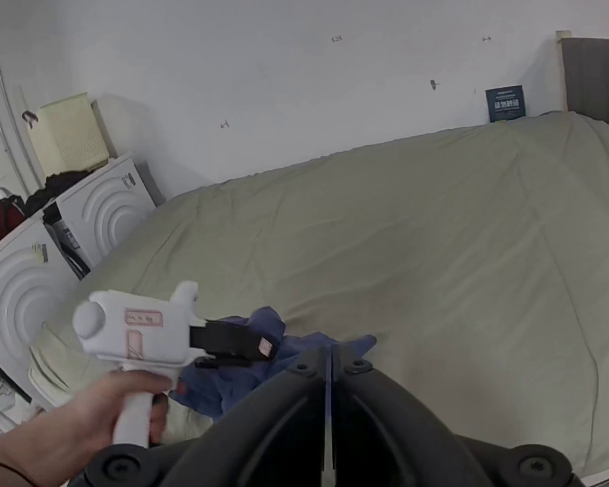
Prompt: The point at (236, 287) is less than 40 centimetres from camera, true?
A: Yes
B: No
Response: B

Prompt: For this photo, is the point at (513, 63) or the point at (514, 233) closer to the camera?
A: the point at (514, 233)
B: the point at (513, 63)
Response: A

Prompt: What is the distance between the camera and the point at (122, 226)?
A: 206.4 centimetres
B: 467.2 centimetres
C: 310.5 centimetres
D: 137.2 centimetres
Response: D

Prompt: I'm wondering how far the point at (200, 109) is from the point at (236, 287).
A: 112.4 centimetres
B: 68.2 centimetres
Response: A

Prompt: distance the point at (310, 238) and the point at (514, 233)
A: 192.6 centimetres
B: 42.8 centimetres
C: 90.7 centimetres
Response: B

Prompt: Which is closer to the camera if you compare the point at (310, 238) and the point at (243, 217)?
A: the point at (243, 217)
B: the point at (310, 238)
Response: B

